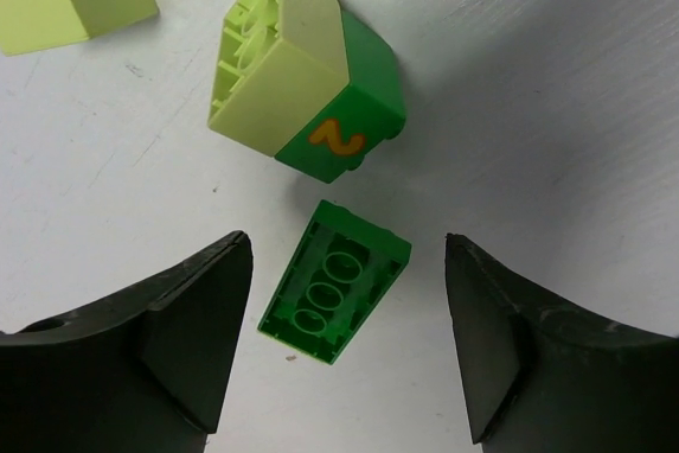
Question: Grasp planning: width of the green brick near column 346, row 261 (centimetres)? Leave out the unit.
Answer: 3.2

